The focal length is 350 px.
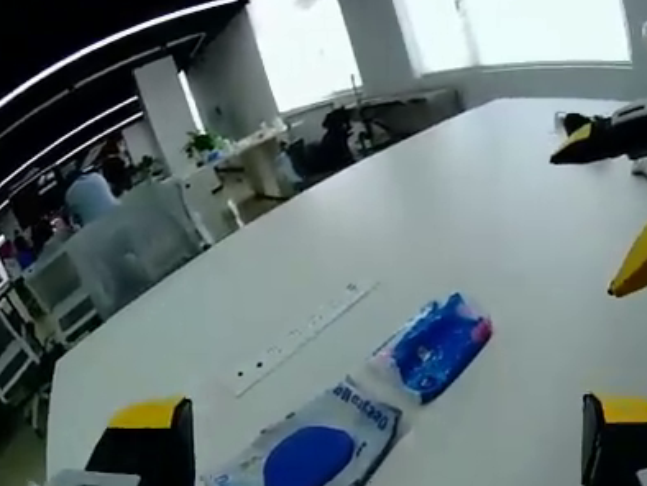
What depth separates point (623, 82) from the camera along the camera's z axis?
50.74 inches

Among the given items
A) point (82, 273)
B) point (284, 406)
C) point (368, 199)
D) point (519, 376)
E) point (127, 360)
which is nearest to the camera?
point (519, 376)

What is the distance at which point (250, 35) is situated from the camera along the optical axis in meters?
4.035

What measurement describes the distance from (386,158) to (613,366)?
1.042 meters

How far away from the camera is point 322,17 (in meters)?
3.023

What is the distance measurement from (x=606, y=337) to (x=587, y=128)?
0.247 m

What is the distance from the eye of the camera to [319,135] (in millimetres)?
2902

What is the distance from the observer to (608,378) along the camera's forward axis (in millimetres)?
251

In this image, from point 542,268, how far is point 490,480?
12.93 inches

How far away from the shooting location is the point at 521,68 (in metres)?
1.818

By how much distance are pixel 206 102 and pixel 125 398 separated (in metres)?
6.472

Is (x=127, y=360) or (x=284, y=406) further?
(x=127, y=360)

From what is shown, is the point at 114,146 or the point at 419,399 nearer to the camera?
the point at 419,399

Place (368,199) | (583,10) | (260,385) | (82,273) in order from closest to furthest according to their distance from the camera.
1. (260,385)
2. (368,199)
3. (82,273)
4. (583,10)

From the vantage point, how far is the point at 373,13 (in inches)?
97.91

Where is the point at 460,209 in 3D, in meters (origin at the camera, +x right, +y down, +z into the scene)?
(0.284, -0.072, 0.684)

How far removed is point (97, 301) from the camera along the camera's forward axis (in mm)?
1013

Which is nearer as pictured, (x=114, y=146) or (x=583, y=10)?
(x=583, y=10)

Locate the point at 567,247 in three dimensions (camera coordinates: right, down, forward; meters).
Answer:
(0.384, 0.004, 0.455)

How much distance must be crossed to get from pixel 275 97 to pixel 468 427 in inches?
183.69

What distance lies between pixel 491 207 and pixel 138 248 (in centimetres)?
110.1

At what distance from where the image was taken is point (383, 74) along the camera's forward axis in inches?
110.17

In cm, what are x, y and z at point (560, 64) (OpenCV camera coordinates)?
(142.4, -115.1, 158.7)
